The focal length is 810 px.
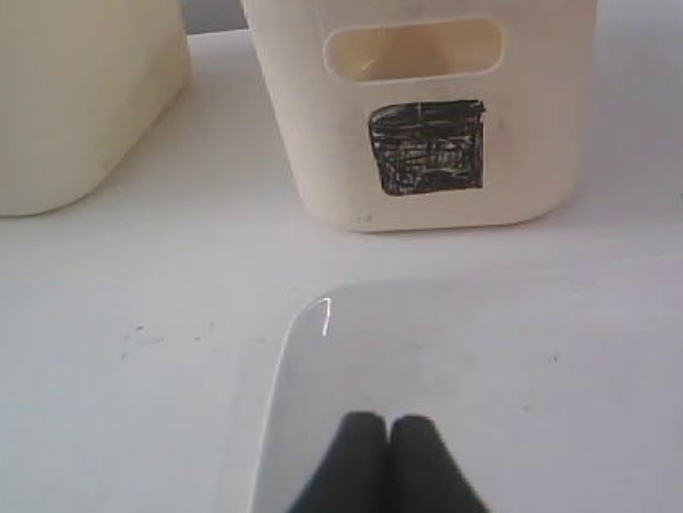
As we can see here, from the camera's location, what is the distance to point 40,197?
52.1 centimetres

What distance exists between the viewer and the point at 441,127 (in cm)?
39.1

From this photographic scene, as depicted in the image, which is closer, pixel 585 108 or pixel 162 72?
pixel 585 108

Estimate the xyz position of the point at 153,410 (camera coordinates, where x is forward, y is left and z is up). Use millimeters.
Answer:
(376, 86, -70)

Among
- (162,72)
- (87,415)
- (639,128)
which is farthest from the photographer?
(162,72)

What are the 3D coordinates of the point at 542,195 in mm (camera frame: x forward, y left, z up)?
(425, -107, 32)

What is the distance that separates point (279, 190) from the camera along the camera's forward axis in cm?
51.4

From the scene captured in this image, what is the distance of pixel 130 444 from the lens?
0.362m

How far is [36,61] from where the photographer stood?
1.511ft

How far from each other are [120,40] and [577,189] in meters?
0.311

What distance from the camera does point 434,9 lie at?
0.341 m

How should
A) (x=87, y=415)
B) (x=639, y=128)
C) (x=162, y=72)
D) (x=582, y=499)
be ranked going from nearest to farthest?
(x=582, y=499)
(x=87, y=415)
(x=639, y=128)
(x=162, y=72)

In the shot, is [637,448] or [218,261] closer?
[637,448]

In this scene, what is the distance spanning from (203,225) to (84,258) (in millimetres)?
72

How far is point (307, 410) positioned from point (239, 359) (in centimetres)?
5.2

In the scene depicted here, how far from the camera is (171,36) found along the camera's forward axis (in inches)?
24.60

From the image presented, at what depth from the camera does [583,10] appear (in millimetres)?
352

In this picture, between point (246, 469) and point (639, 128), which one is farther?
point (639, 128)

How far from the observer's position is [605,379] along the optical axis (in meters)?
0.339

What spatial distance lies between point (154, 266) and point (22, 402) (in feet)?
0.351

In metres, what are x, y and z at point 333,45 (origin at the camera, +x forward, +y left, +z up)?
(0.400, 0.004, 0.105)

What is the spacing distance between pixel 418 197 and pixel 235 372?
5.17 inches
